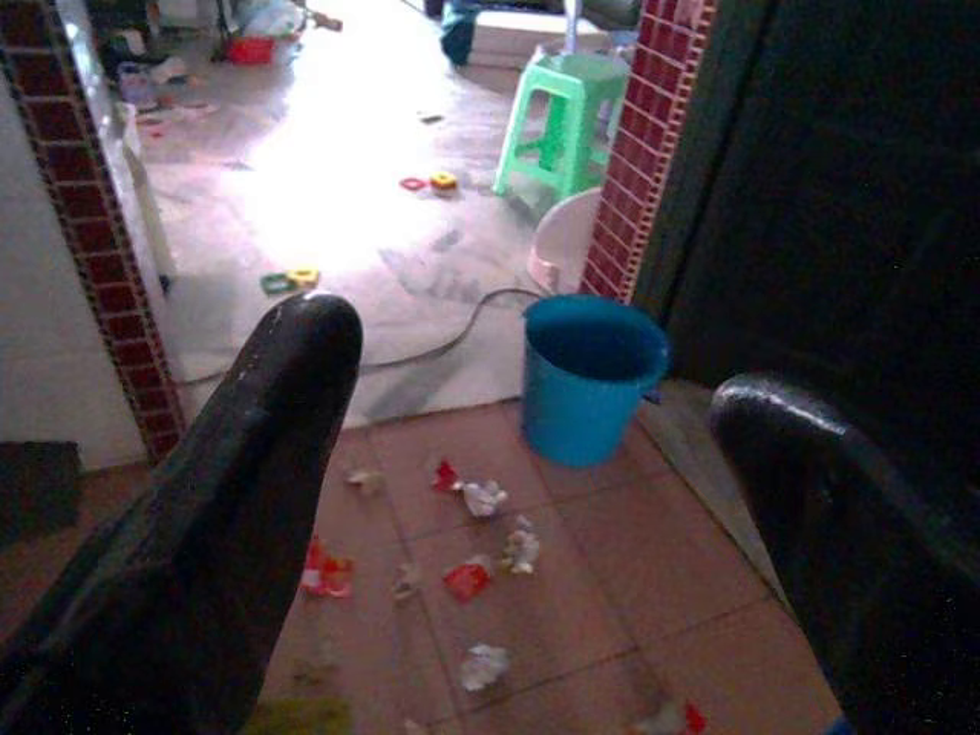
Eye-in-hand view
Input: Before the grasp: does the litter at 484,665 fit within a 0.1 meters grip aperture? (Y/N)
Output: Y
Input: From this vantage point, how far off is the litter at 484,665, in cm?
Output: 88.0
